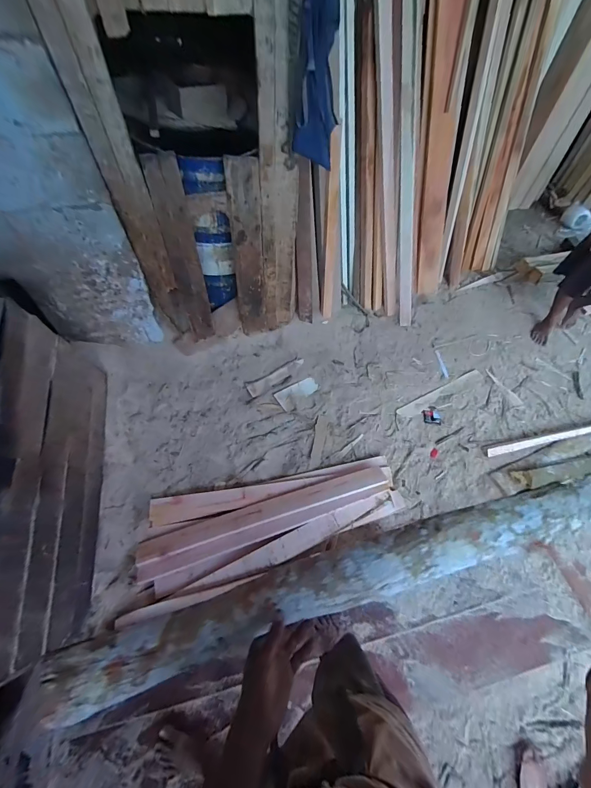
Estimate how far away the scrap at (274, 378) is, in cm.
183.9
